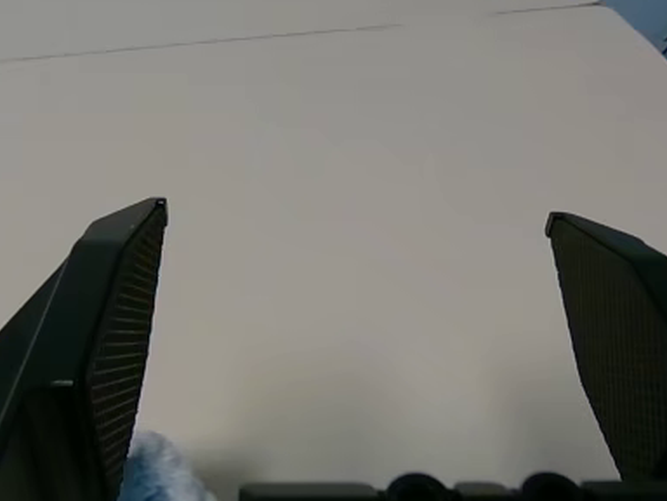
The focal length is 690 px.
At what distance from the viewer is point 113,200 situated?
29.1 centimetres

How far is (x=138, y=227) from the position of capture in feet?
0.36

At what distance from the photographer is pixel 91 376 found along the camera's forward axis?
8.6 cm

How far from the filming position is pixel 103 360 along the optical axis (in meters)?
0.09

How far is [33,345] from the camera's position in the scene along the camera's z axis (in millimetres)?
86

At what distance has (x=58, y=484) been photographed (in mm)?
89

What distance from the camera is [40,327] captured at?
88 millimetres

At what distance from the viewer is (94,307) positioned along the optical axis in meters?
0.09

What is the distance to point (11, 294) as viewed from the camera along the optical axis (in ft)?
0.84
